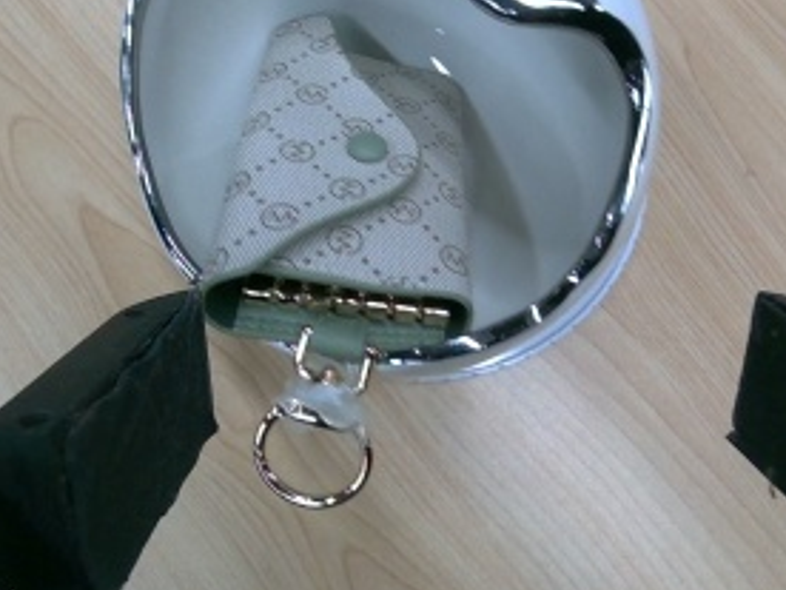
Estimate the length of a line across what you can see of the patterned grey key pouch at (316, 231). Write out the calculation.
Actual size ≈ 5.8 cm
Edges: (226, 211), (467, 265)
Size in pixels = √((467 - 226)² + (265 - 211)²) = 247 px
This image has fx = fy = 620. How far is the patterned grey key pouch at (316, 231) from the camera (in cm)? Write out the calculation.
Distance from the camera = focal length × actual size / size in pixels = 620 × 5.8 / 247 = 14.6 cm
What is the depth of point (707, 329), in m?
0.237
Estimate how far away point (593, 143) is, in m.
0.153
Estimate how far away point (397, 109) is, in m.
0.182
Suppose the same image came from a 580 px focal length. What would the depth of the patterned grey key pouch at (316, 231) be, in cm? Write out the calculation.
Distance from the camera = focal length × actual size / size in pixels = 580 × 5.8 / 247 = 13.6 cm
